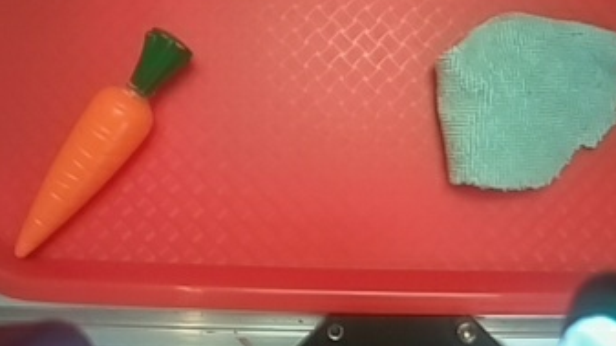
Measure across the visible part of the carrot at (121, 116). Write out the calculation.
Actual span ≈ 12.8 cm
Edges: (14, 245), (182, 44)
Span in pixels = √((182 - 14)² + (245 - 44)²) = 262 px
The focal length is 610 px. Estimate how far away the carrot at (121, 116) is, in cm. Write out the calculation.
Distance = focal length · actual span / span in pixels = 610 · 12.8 / 262 = 29.8 cm
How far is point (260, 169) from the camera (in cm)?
30.0
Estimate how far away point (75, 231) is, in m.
0.30
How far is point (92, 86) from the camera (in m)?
0.30
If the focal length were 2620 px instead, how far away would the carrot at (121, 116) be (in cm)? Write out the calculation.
Distance = focal length · actual span / span in pixels = 2620 · 12.8 / 262 = 128.0 cm
